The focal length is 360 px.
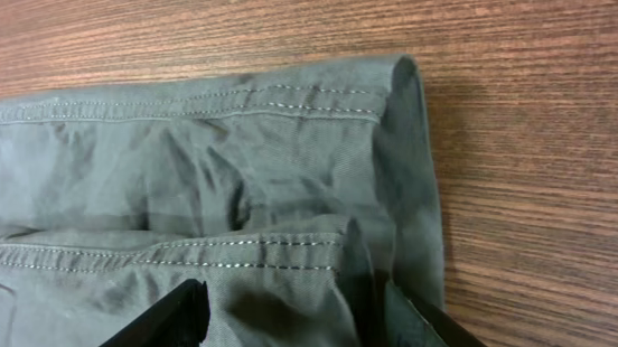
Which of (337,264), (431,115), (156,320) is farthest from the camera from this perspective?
(431,115)

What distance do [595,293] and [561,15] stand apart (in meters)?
0.079

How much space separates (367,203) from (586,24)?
0.267 ft

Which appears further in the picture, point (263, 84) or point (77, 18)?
point (77, 18)

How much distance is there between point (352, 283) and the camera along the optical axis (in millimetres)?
99

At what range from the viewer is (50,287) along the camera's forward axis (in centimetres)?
15.4

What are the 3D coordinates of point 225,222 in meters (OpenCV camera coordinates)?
(-0.030, 0.018, 0.131)

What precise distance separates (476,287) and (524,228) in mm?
21

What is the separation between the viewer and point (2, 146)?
20.4cm

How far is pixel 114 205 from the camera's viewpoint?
0.158 metres

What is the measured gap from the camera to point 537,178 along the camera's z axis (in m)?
0.105

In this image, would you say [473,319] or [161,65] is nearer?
[473,319]

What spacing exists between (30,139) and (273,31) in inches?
5.96

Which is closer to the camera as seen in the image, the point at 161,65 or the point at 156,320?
the point at 156,320

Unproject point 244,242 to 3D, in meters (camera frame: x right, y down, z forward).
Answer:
(-0.020, 0.021, 0.111)

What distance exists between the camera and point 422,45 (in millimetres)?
123

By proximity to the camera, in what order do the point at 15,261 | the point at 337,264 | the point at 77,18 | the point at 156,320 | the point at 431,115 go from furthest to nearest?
the point at 77,18 > the point at 15,261 > the point at 431,115 > the point at 337,264 > the point at 156,320

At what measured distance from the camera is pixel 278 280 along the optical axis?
10.2 cm

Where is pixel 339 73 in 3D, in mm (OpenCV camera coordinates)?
(9, -30, 107)

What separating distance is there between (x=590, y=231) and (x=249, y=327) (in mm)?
97

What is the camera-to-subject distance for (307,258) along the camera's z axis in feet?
0.328

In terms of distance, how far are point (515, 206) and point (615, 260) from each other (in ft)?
0.083

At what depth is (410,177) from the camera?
0.106 meters
